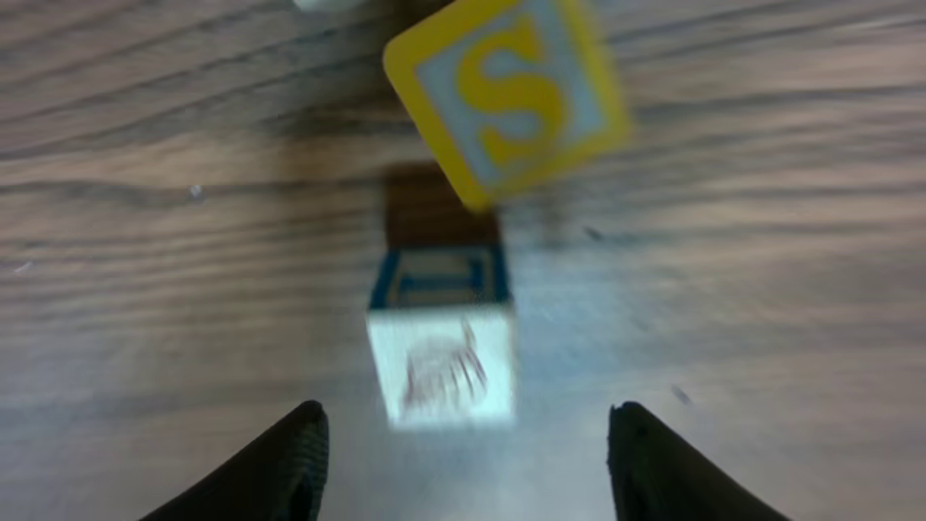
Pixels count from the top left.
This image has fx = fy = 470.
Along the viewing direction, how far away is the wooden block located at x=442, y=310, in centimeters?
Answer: 9.3 cm
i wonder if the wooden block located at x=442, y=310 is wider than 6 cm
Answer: No
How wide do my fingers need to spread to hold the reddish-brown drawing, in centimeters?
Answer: 1.6 cm
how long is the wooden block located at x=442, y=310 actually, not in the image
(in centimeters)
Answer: 4.2 cm
